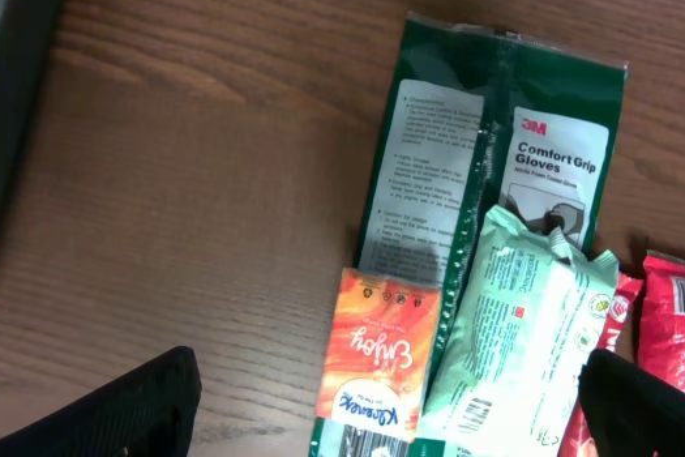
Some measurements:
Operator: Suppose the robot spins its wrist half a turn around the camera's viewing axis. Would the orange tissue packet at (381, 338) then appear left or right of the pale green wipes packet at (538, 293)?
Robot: right
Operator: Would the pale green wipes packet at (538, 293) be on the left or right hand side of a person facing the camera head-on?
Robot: left
